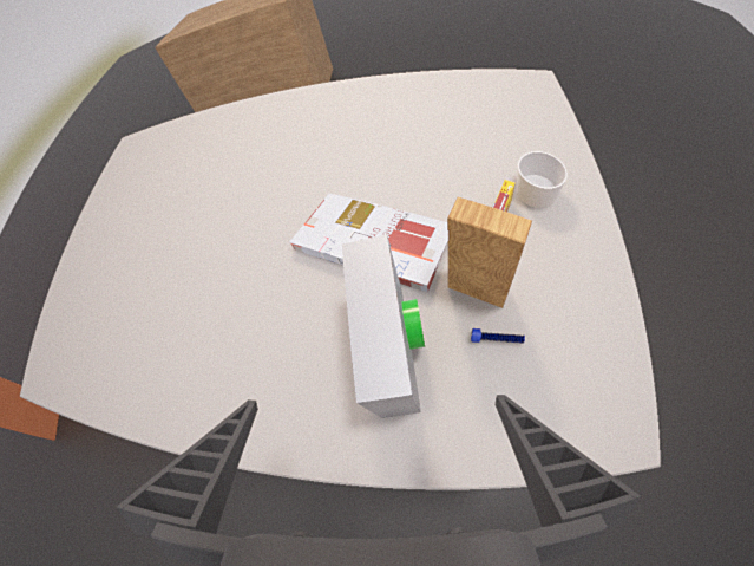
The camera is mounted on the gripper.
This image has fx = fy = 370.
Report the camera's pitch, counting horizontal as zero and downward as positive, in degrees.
~62°
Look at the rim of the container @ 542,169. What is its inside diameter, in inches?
~2.0 in
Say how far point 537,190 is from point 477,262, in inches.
~5.0 in
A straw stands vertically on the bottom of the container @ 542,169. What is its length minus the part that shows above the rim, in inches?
~1.3 in
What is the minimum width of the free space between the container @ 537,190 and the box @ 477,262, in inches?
~3.9 in
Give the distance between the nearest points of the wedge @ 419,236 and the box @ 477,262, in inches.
~0.6 in
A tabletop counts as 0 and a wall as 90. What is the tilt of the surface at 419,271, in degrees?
~11°
